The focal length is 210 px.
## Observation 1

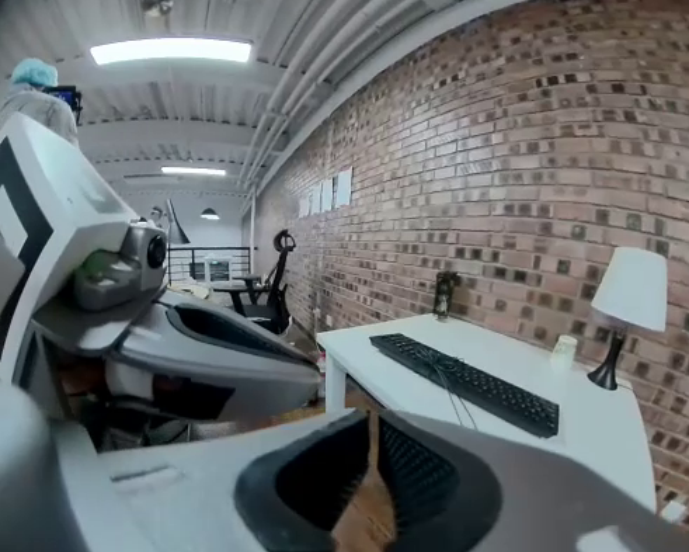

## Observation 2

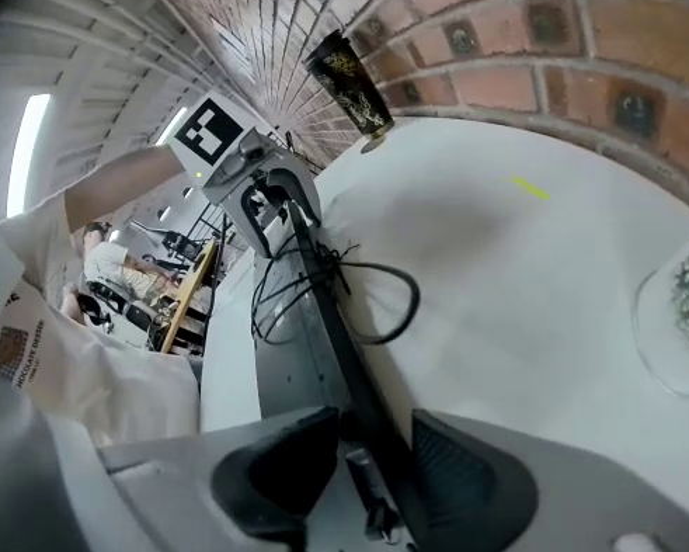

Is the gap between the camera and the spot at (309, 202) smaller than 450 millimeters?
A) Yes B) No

A

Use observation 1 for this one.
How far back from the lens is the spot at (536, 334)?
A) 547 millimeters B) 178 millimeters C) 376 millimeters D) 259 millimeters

A

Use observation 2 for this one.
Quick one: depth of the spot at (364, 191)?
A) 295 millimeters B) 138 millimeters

A

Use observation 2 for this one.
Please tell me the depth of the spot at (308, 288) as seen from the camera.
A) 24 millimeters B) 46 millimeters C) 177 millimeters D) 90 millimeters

C

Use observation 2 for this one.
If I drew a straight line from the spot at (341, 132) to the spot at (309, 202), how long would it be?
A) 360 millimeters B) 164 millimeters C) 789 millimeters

C

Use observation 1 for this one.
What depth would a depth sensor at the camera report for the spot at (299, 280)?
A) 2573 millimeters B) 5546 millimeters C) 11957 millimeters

A

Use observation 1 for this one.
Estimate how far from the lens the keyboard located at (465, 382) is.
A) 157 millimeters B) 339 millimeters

B

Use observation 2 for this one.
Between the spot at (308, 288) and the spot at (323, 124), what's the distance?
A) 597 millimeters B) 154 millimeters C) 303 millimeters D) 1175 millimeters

D

